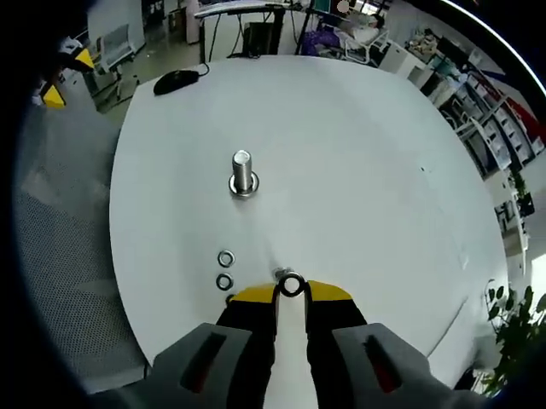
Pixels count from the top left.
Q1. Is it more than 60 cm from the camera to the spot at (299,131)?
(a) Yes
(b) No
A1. (b)

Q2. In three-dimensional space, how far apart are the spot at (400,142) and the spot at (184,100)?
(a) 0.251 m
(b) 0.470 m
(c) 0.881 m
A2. (b)

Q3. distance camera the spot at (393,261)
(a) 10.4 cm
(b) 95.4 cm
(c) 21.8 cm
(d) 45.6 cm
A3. (c)

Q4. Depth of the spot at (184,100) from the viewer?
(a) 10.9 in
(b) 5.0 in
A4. (a)

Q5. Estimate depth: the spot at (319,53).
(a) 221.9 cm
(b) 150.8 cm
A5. (b)

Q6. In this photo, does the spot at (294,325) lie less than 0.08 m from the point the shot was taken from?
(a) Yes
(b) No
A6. (b)

